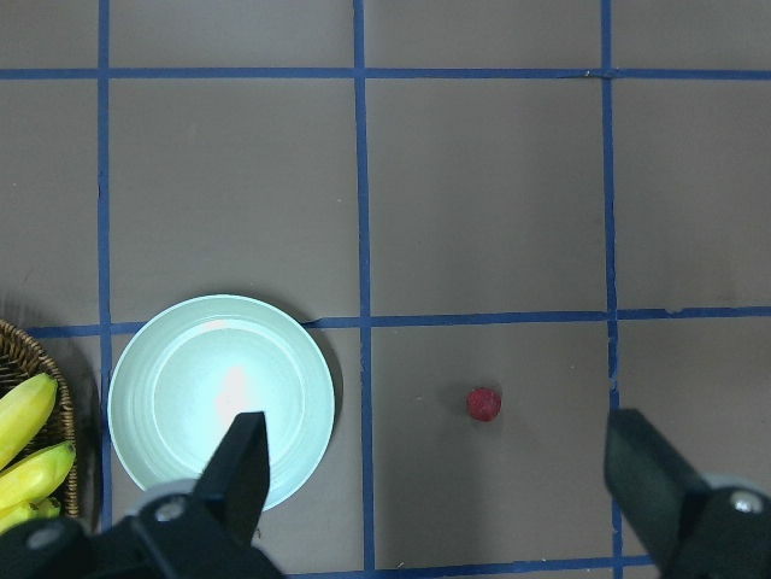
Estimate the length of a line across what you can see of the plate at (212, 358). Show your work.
Real size: about 19.3 cm
Opposite edges: (111, 380), (332, 414)
Apparent size = sqrt((332 - 111)^2 + (414 - 380)^2) = 224 px
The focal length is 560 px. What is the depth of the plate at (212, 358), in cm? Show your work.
Distance = focal length * real size / apparent size = 560 * 19.3 / 224 = 48.2 cm
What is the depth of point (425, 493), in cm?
52.6
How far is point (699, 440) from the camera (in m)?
0.544
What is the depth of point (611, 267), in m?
0.539
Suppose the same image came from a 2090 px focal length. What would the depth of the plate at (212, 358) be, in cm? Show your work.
Distance = focal length * real size / apparent size = 2090 * 19.3 / 224 = 180.1 cm
